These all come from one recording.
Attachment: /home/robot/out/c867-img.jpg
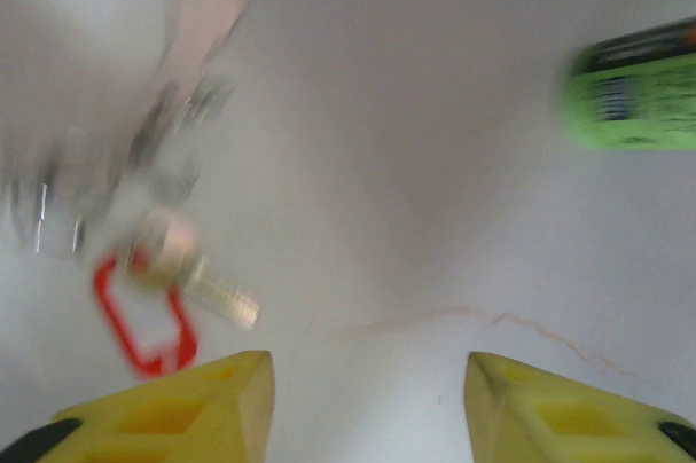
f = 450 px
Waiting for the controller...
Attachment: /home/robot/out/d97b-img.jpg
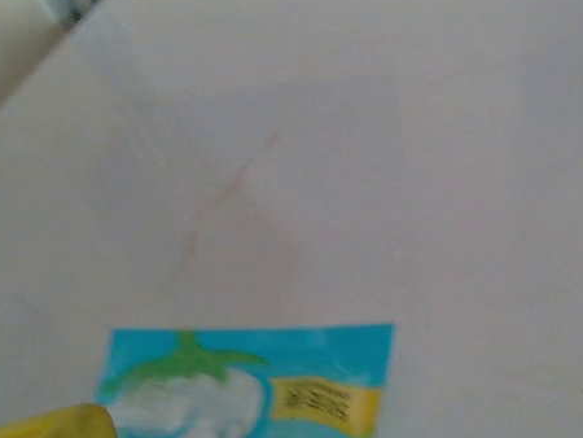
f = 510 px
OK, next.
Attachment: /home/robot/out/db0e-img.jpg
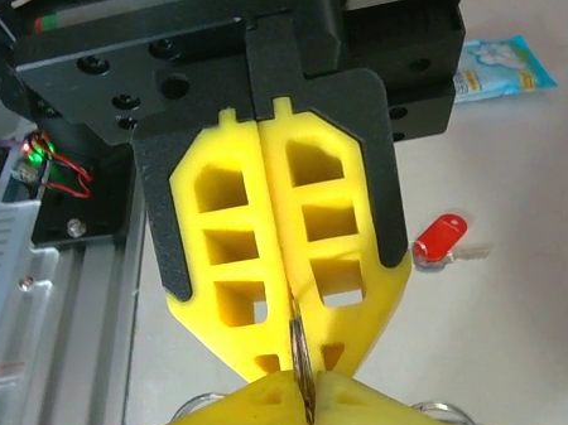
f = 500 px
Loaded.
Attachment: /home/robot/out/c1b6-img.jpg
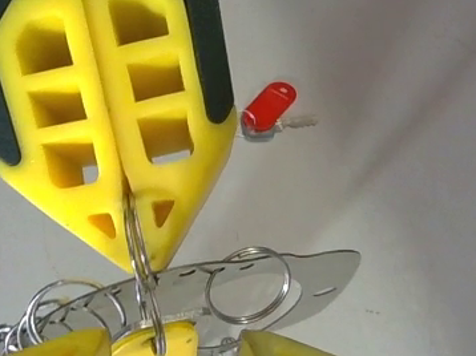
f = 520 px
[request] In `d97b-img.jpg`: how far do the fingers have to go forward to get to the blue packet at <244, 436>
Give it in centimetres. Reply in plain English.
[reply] Along the tool axis, the blue packet at <244, 436> sits beyond the tool tip by 2.5 cm.
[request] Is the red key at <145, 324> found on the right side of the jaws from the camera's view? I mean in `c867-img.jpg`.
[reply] no
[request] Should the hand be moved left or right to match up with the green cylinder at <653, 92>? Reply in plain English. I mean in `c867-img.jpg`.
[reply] Relative to my fingers, the green cylinder at <653, 92> is on my right.
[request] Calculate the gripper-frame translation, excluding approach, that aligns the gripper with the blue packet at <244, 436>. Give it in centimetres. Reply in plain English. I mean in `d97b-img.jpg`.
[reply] The sideways and vertical offset from the gripper's axis to the blue packet at <244, 436> is 3.1 cm to the left and 2.9 cm down.
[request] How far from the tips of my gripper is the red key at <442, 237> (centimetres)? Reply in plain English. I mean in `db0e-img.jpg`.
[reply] The separation between the fingertips and the red key at <442, 237> measures 27.3 cm.
